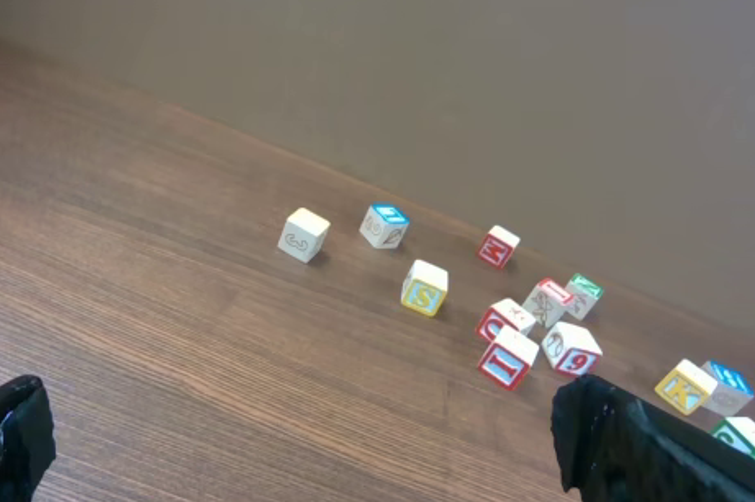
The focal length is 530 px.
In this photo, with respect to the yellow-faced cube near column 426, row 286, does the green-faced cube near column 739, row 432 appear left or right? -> right
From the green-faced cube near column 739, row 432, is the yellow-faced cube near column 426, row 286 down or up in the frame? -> up
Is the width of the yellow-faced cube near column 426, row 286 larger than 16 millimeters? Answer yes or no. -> yes
